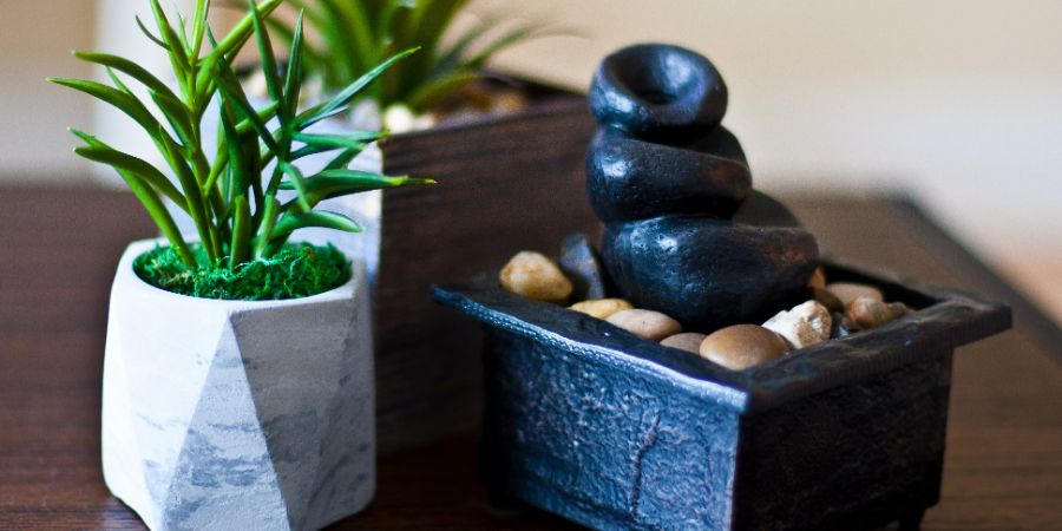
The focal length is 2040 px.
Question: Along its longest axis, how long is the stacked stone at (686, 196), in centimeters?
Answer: I'd say 11 cm.

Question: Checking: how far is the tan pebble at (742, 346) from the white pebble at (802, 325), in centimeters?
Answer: Around 3 cm.

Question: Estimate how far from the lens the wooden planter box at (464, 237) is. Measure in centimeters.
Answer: About 87 cm from the camera.

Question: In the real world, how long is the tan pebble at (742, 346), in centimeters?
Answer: around 3 cm

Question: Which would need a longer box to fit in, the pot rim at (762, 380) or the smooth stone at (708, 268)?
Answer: The pot rim.

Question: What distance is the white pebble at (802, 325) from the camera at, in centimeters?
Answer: Approximately 73 cm.

